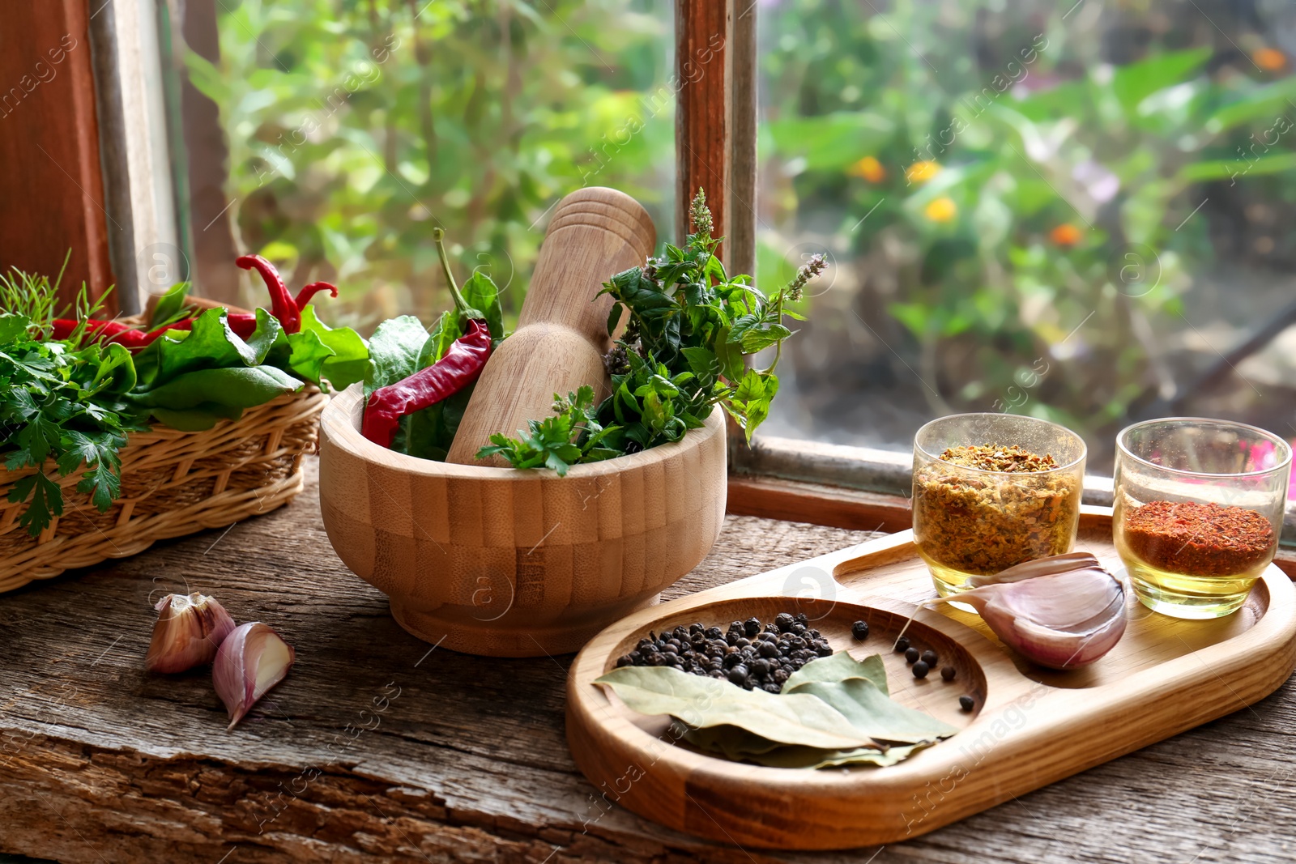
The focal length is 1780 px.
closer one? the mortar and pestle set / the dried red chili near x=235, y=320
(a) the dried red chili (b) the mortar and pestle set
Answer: b
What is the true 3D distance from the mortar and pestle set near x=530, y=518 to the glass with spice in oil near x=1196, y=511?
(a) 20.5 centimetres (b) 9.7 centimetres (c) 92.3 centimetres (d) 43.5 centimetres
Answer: a
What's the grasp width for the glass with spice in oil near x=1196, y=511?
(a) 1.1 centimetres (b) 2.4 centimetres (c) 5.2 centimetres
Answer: c
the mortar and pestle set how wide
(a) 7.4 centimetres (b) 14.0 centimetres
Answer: b
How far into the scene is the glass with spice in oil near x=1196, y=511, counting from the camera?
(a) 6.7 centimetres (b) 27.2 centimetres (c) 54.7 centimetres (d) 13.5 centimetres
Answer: c
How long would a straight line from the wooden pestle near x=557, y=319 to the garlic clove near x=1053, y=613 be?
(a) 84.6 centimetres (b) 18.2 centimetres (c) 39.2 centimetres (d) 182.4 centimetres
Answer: b
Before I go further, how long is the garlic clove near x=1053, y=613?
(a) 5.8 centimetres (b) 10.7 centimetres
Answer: a
